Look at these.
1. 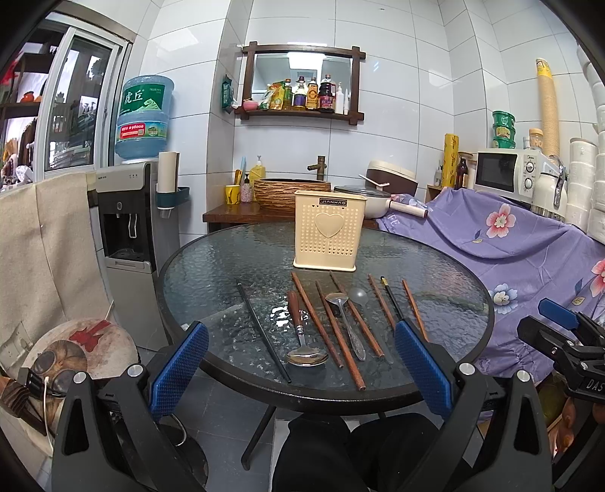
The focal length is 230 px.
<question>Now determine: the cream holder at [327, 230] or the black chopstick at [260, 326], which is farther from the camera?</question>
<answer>cream holder</answer>
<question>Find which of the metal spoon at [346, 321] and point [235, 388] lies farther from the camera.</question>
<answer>metal spoon at [346, 321]</answer>
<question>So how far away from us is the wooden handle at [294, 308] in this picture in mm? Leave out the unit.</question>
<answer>331</answer>
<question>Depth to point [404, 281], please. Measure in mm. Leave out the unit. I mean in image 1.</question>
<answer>440</answer>
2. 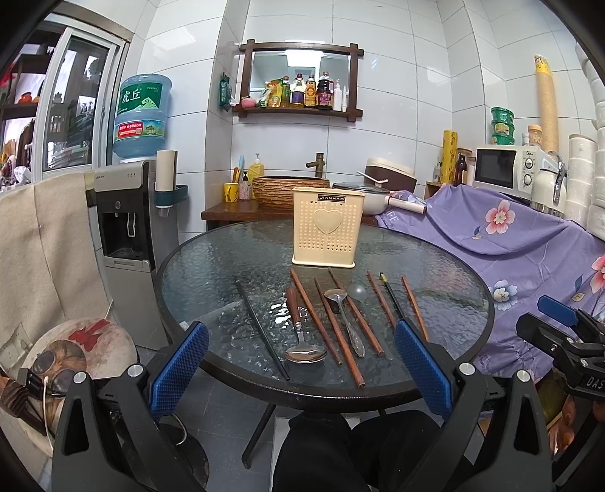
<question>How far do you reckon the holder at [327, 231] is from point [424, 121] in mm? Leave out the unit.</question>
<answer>1379</answer>
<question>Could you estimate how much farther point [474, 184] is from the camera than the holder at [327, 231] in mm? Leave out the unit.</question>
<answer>523</answer>
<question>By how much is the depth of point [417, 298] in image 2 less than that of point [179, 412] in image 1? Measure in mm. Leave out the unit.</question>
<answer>342</answer>
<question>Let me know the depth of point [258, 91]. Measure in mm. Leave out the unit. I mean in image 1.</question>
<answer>1188</answer>
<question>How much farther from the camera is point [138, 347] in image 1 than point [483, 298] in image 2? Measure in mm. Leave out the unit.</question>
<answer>630</answer>
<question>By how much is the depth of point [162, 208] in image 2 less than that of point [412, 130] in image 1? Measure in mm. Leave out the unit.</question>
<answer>432</answer>
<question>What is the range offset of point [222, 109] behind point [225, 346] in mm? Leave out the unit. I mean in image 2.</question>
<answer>781</answer>
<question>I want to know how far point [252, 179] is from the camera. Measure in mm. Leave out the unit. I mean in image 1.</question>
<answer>1303</answer>
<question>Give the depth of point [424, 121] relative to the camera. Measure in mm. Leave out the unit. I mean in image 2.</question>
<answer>1220</answer>
